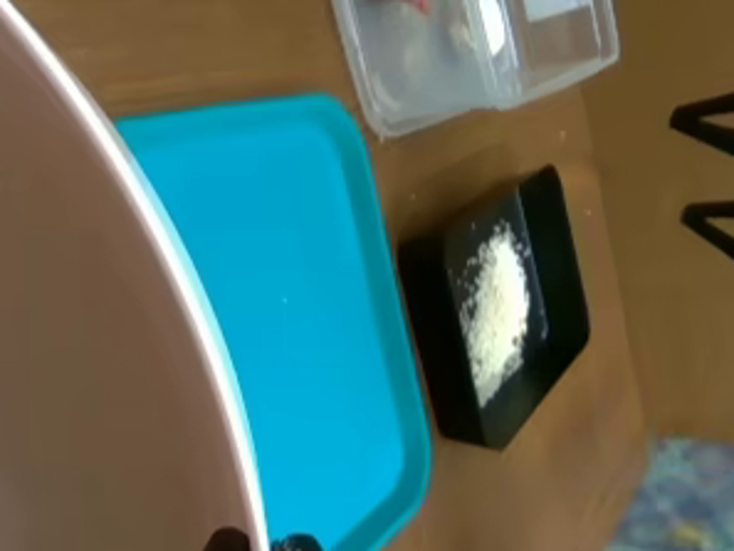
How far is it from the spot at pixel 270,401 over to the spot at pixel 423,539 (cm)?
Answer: 21.2 cm
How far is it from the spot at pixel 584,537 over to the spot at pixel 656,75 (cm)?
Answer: 54.3 cm
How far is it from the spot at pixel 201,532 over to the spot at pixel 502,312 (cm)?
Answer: 68.1 cm
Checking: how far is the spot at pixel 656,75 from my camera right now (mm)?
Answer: 1007 mm
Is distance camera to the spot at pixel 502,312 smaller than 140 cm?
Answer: Yes
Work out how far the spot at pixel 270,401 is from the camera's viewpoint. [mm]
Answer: 487 mm
